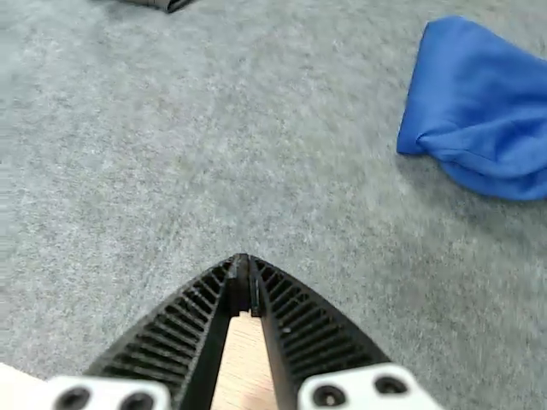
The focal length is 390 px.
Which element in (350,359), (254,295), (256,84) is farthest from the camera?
(256,84)

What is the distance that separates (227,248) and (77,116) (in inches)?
6.97

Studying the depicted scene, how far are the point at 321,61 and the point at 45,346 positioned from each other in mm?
320

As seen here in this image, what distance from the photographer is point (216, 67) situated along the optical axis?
0.347m

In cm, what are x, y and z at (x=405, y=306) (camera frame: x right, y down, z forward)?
(10.4, 7.8, 28.7)

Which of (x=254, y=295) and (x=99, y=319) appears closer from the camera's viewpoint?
(x=254, y=295)

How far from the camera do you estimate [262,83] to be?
1.122 ft

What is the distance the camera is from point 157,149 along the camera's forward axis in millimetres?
328

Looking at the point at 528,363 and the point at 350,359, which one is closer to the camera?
the point at 350,359

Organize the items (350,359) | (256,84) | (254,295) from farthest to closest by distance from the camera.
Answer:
(256,84)
(254,295)
(350,359)

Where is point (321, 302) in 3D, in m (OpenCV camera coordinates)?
(0.015, 0.027, 0.101)

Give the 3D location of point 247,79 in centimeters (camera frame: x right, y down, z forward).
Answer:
(-1.4, -10.6, 34.4)

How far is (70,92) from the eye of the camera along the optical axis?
34.5 centimetres

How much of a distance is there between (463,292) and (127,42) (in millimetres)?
351

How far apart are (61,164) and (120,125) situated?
0.192 feet

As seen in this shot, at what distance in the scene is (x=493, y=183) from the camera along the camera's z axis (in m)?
0.297

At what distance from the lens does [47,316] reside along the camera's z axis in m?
0.297

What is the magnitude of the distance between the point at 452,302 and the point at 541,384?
8.0 cm

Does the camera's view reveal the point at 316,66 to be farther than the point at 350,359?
Yes

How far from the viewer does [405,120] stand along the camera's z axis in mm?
312

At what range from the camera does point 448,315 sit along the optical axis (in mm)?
284

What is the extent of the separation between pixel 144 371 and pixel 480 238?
28.9 centimetres

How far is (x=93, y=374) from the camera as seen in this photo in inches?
3.10
